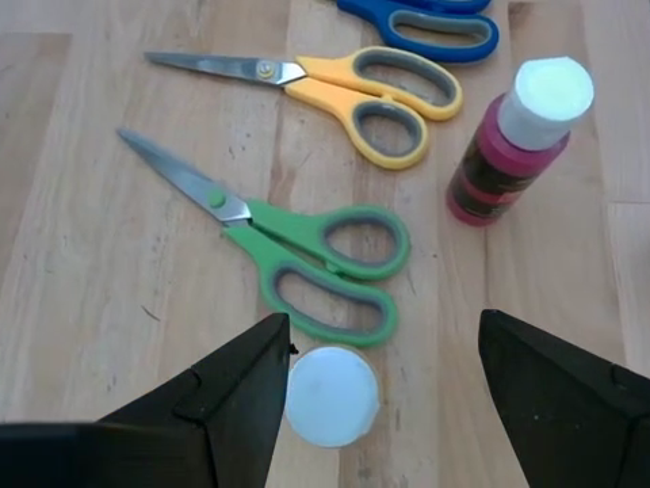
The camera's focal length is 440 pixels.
To grasp the magenta bottle at 519,141, the gripper must open about 32 millimeters.
Looking through the camera, the yellow scissors at 329,83 is about 257 millimeters away.
The distance from the camera to the magenta bottle at 519,141 is 161 millimeters.
